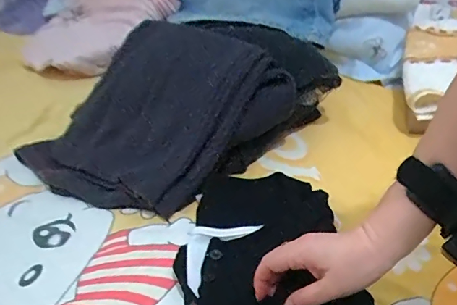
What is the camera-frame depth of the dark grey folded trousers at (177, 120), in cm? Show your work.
Edges: (270, 27), (94, 206)
Real size parallel to the image plane ≈ 34.4 cm
Size in pixels = √((270 - 94)² + (206 - 27)²) = 251 px
Focal length ≈ 430 px
Distance from the camera = focal length × real size / size in pixels = 430 × 34.4 / 251 = 58.9 cm
